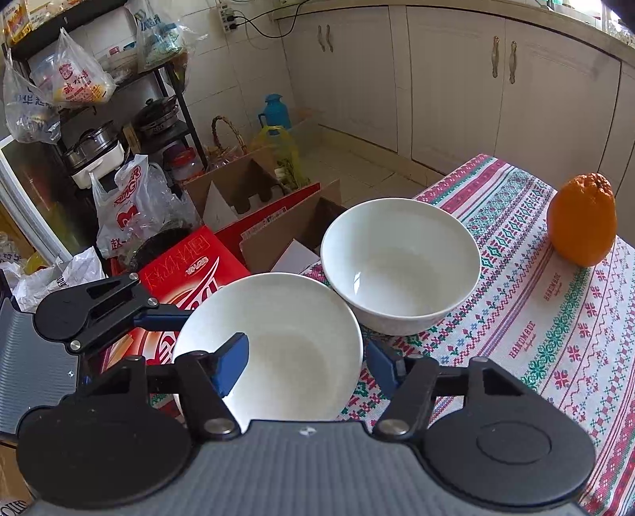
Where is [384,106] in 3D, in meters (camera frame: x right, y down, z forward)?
(0.336, -0.720, 1.107)

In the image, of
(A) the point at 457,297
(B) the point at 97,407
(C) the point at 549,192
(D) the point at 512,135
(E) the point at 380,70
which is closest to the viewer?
(B) the point at 97,407

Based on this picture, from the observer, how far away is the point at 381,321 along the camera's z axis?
16.3cm

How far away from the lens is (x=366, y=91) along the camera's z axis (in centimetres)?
112.8

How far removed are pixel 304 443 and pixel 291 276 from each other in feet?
0.41

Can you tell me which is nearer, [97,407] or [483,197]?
[97,407]

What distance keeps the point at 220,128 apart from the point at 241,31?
1.857 feet

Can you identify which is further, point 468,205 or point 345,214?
point 468,205

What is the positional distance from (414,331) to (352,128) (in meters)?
1.43

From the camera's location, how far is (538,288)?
0.20m

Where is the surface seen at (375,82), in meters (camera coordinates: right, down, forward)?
(0.292, -0.811, 1.051)

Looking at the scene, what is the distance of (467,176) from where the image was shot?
31.4cm

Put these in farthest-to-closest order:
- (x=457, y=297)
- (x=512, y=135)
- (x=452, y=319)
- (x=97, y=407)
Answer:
(x=512, y=135) > (x=452, y=319) > (x=457, y=297) > (x=97, y=407)

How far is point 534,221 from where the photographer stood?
25.4 centimetres

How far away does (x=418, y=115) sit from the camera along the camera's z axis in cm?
100.1

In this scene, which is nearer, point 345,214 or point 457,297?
point 457,297

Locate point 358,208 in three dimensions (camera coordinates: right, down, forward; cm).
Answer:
(3.9, -4.8, 22.0)

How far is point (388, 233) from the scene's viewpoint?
22.6 cm

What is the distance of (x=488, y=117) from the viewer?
0.75 meters

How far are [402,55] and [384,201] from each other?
1037 millimetres

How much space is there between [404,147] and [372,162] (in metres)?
0.24

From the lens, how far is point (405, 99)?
39.29 inches

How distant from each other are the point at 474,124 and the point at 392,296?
3.107ft
